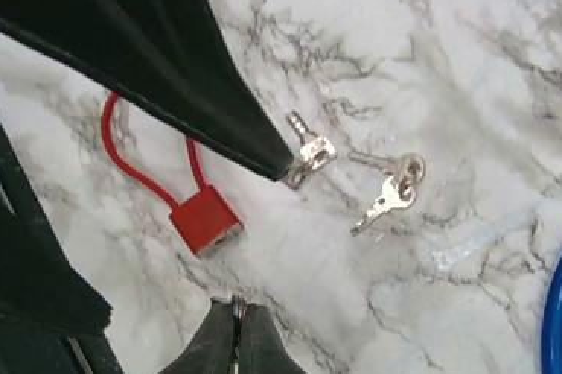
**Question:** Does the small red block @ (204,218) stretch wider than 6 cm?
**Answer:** nope

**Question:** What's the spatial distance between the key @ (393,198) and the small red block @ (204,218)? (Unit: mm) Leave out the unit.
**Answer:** 109

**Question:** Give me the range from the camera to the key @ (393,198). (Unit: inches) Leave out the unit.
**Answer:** 13.4

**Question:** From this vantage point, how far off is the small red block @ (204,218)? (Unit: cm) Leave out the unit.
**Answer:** 35.0

